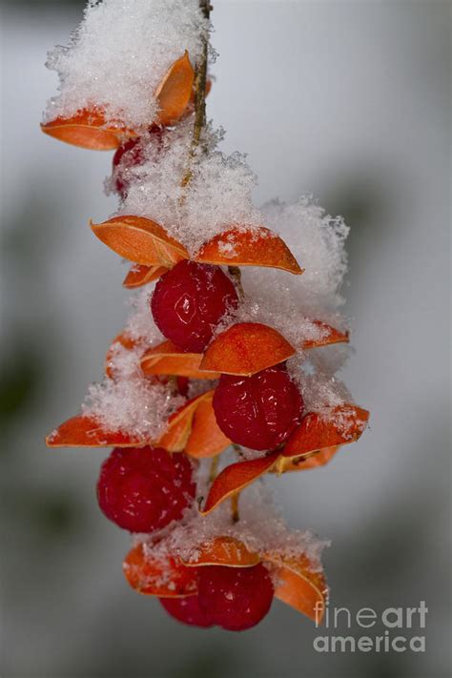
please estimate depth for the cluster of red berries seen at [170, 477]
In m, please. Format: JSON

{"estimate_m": 0.097}

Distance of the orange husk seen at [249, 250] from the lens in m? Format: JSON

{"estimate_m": 0.081}

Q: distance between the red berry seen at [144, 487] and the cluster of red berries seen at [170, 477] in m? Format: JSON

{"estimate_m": 0.003}

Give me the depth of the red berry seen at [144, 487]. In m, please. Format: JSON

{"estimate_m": 0.095}

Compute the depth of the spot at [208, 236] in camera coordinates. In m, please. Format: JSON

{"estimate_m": 0.084}

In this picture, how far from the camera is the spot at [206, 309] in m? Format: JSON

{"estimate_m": 0.085}

